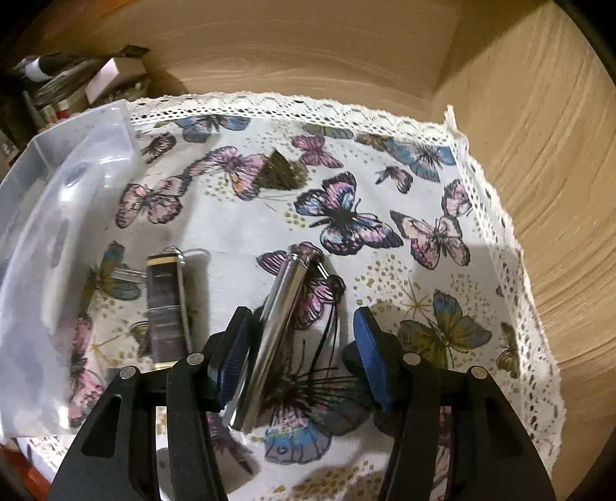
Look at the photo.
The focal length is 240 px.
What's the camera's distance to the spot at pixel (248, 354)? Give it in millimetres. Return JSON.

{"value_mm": 110}

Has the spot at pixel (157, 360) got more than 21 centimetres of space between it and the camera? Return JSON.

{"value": false}

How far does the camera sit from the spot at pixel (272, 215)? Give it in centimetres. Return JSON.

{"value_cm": 16.7}

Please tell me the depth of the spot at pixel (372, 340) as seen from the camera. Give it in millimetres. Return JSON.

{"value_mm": 88}

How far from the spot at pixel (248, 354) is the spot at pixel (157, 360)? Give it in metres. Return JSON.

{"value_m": 0.050}

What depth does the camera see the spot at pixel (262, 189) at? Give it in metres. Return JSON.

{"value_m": 0.179}

